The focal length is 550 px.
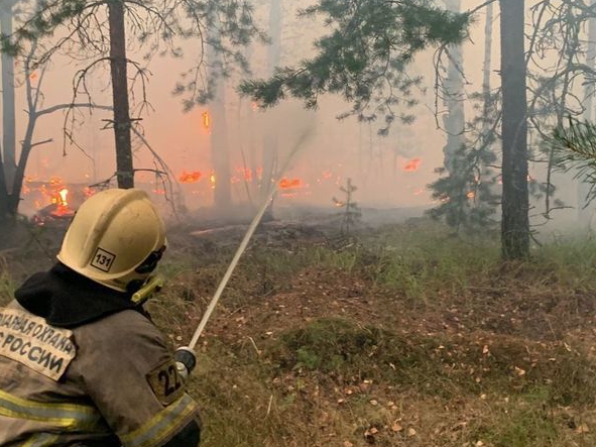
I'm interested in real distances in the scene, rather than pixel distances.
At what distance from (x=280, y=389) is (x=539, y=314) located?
10.5 feet

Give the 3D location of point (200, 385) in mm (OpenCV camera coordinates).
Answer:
(-737, 1225, 4146)

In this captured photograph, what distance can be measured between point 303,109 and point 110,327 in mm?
6721

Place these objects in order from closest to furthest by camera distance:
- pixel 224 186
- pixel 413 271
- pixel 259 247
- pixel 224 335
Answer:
pixel 224 335 < pixel 413 271 < pixel 259 247 < pixel 224 186

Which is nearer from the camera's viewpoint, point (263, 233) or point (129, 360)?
point (129, 360)

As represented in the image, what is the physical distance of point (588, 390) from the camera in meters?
4.01

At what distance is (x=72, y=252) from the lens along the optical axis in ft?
5.89

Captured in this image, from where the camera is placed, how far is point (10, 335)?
5.66ft

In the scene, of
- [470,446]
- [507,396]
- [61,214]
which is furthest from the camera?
[61,214]

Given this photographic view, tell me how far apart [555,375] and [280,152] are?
6514 millimetres

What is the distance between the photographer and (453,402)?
4.00m

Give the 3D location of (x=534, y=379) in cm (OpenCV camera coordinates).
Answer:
(182, 120, 422)

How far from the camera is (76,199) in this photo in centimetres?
1398

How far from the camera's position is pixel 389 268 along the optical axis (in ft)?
22.9

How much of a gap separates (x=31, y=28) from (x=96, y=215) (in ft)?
18.5

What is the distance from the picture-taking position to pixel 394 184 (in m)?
36.9

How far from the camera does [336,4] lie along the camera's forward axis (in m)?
7.75

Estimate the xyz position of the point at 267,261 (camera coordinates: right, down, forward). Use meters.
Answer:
(-0.41, 0.52, 7.48)

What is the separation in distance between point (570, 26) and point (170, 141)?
12009 mm

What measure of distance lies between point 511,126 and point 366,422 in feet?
18.6

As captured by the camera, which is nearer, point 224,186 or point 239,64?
point 239,64

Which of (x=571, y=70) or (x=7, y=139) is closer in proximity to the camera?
(x=571, y=70)

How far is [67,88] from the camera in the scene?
17.6 metres
